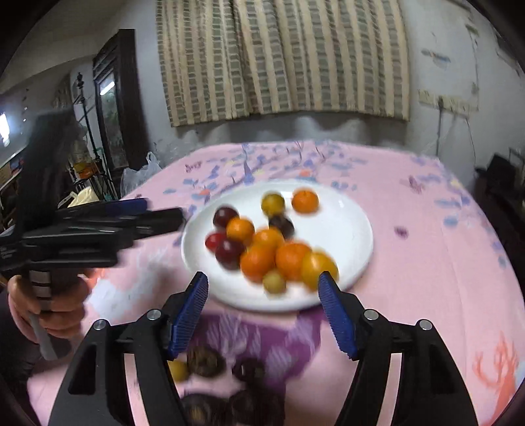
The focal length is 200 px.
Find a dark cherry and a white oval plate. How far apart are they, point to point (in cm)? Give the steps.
Dark cherry: at (225, 213), depth: about 28.2 cm
White oval plate: at (340, 229), depth: about 28.0 cm
Gap across the image: about 16.7 cm
Depth gap = 28.2 - 28.0 = 0.2 cm
Total distance = sqrt(gap across the image^2 + depth gap^2) = sqrt(16.7^2 + 0.2^2) = 16.7 cm
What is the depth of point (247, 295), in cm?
21.2
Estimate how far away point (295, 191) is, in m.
0.354
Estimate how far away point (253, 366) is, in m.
0.135
